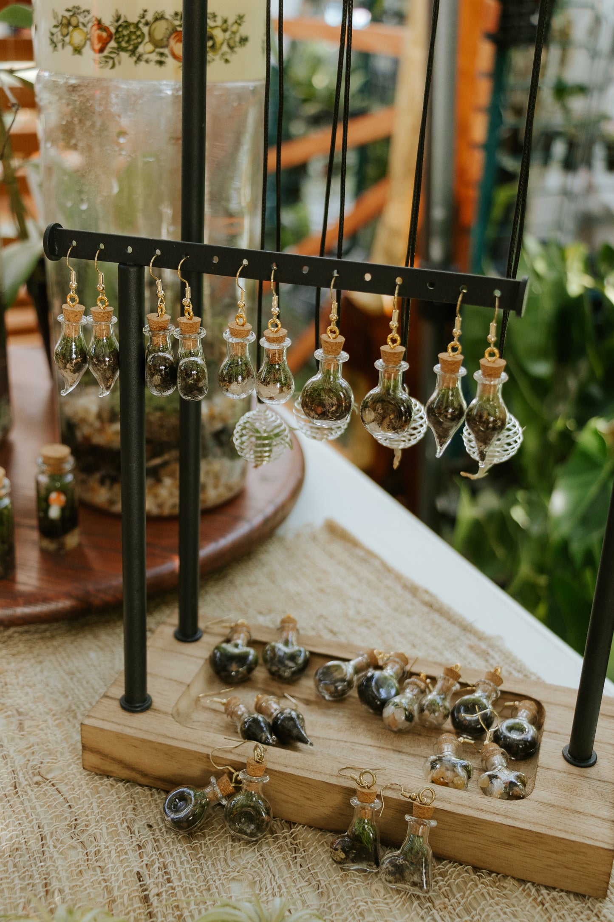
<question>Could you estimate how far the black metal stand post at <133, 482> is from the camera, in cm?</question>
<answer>41.8 cm.</answer>
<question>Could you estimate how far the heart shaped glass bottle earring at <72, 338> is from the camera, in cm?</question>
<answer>39.7 cm.</answer>
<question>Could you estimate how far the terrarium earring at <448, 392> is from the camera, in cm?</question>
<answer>37.6 cm.</answer>
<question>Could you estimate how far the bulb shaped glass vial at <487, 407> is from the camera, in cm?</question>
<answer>37.4 cm.</answer>
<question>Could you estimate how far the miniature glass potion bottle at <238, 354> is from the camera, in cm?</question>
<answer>39.0 cm.</answer>
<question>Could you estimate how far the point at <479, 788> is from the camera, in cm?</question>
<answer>41.2 cm.</answer>
